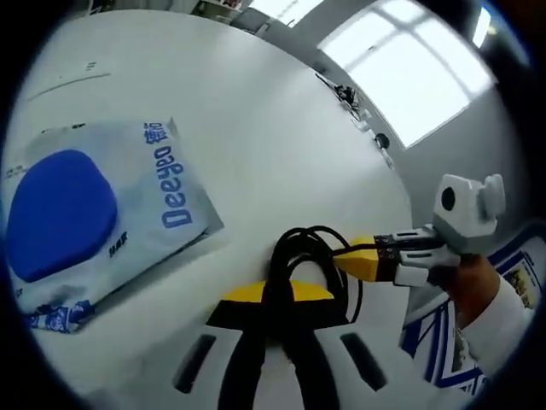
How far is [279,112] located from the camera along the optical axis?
0.278m

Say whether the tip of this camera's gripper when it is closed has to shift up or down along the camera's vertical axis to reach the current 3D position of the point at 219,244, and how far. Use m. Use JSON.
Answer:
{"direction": "up", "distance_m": 0.021}

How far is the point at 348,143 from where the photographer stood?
0.471 meters

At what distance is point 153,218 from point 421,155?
206.7cm

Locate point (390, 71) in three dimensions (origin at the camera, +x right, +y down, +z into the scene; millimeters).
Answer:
(1248, -1467, 1301)

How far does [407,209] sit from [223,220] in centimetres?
100.9

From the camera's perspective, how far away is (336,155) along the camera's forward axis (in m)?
0.353

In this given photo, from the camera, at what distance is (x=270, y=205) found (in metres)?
0.170

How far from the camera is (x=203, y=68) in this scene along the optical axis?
0.204 metres

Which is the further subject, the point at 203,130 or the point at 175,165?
the point at 203,130

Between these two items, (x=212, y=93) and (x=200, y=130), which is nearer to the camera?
(x=200, y=130)

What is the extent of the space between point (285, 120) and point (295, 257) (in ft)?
0.726

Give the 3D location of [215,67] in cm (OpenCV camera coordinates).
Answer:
(-10.6, -22.7, 22.6)

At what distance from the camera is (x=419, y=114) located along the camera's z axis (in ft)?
4.193

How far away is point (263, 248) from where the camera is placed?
5.66 inches

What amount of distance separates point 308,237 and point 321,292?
7.5 centimetres

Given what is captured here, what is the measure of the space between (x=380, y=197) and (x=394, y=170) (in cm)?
86.5

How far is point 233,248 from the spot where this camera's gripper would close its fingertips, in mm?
35

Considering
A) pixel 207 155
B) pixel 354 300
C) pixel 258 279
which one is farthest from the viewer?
pixel 354 300

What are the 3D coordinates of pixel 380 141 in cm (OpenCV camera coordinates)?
(70.9, -42.6, 104.8)

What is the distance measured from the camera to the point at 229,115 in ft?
0.629

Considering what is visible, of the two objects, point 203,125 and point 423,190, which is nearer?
point 203,125

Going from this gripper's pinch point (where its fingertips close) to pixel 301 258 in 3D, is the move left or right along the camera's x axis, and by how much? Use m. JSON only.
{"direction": "right", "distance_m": 0.024}

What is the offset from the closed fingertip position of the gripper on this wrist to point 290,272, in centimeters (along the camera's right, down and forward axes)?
(1.3, 0.7, 1.7)

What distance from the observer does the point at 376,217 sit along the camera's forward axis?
0.357 meters

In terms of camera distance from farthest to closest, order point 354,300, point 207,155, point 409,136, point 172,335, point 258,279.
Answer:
point 409,136 > point 354,300 > point 207,155 > point 258,279 > point 172,335

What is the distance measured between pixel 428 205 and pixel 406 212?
1178 millimetres
